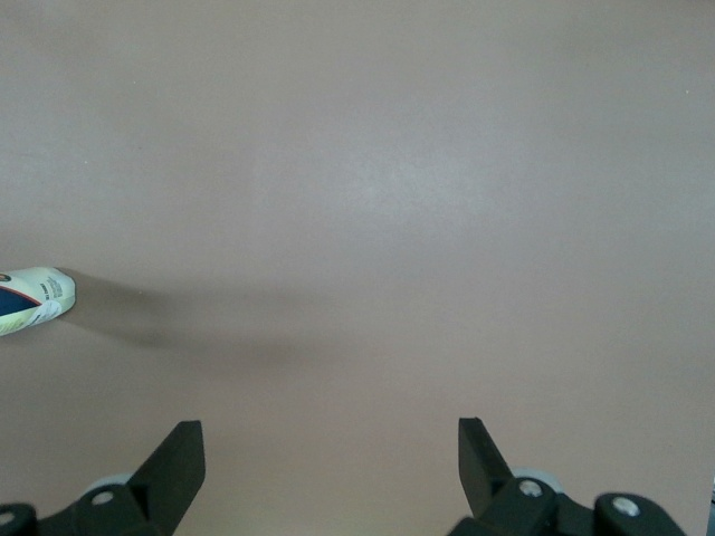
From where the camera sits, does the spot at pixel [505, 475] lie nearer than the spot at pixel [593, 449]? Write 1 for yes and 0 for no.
1
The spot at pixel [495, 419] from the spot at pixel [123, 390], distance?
Straight line: 0.563 m.
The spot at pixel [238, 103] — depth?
Roughly 0.603 m.
